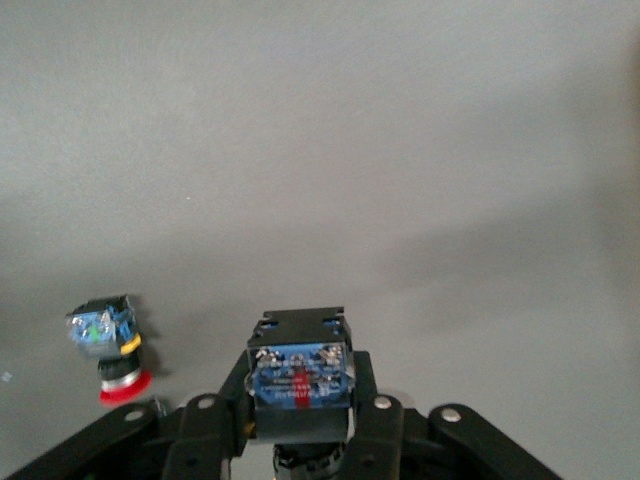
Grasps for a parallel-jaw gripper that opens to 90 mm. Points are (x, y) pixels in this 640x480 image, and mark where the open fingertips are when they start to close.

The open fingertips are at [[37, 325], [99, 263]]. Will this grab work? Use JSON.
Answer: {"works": false, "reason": "slips"}

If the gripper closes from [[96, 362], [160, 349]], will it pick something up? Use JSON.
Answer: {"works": true}

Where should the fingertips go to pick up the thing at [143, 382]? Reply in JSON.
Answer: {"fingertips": [[92, 368], [152, 309]]}

